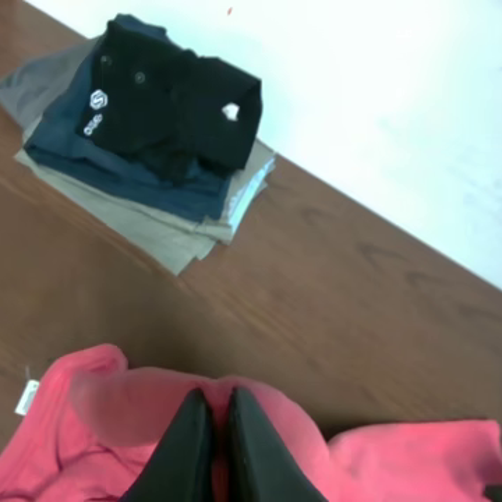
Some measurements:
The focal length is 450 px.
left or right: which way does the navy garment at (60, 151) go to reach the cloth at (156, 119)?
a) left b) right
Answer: b
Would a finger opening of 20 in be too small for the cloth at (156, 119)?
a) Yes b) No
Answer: b
